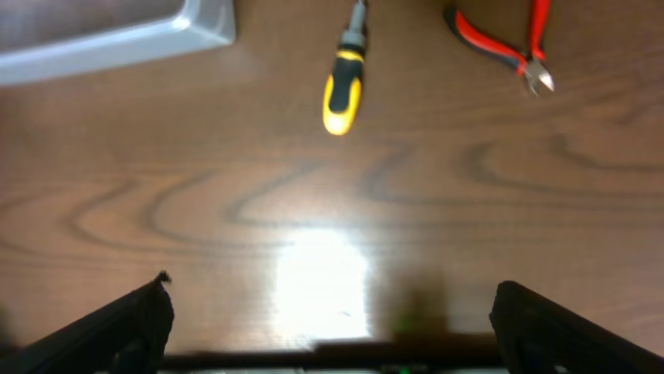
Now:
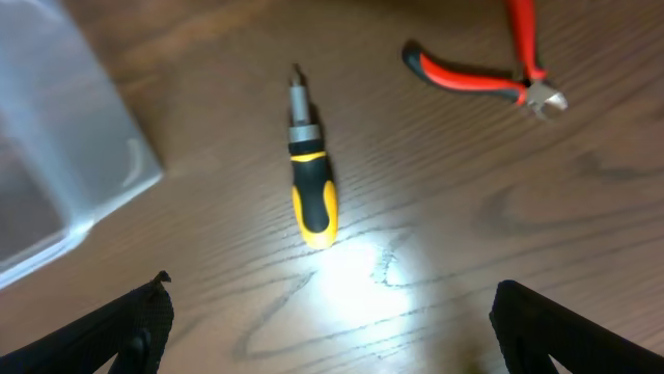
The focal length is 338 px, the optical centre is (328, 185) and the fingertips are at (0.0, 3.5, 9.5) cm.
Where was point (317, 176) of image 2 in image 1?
[352, 72]
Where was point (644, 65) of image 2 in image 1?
[621, 78]
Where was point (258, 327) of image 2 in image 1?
[255, 197]
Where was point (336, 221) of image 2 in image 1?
[354, 112]
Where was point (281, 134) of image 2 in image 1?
[334, 38]
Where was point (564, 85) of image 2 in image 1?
[557, 74]
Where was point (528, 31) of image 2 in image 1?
[541, 20]
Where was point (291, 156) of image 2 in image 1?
[337, 51]
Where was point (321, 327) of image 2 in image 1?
[305, 214]
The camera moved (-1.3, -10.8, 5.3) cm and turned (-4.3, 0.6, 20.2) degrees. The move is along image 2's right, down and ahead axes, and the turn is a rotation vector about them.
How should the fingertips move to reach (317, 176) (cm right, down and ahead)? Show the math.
In image 1: (352, 72)
Lens distortion: small
With the camera's turn undone = (352, 72) rotated by (4.3, -0.6, -20.2) degrees = (303, 43)
Disparity in y = 43 − 176 = -133 px
Pixels from centre = 43 − 185 = -142 px
Depth = (focal length × move down − pixels from centre × move ahead) / disparity = (338 × (-10.8) − (-142) × 5.3) / (-133) = (-3650.4 − (-752.6)) / (-133) = -2897.8 / (-133) = 21.8 cm
Right of the camera = (x − centre x) × depth / focal length = (317 − 328) × 21.8 / 338 = -0.7 cm
Down from the camera = (y − centre y) × depth / focal length = (176 − 185) × 21.8 / 338 = -0.6 cm
From the fingertips = (right, down, depth) − fingertips = (-0.7, -0.6, 21.8) − (0.0, 3.5, 9.5) = (-0.7, -4.1, 12.3) cm
Between the fingers? no
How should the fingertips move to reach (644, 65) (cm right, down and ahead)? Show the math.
In image 1: (621, 78)
Lens distortion: small
With the camera's turn undone = (621, 78) rotated by (4.3, -0.6, -20.2) degrees = (565, -47)
Disparity in y = -47 − 65 = -112 px
Pixels from centre = -47 − 185 = -232 px
Depth = (focal length × move down − pixels from centre × move ahead) / disparity = (338 × (-10.8) − (-232) × 5.3) / (-112) = (-3650.4 − (-1229.6)) / (-112) = -2420.8 / (-112) = 21.6 cm
Right of the camera ≈ 20.4 cm
Down from the camera ≈ -7.7 cm
From the fingertips = (right, down, depth) − fingertips = (20.4, -7.7, 21.6) − (0.0, 3.5, 9.5) = (20.4, -11.2, 12.1) cm
Between the fingers? no
